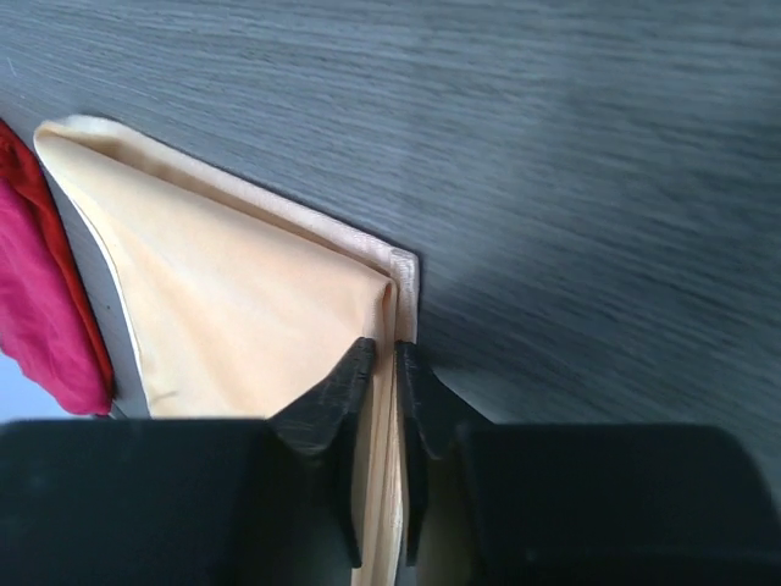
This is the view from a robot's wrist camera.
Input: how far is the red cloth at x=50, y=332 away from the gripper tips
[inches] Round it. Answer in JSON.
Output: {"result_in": 17}
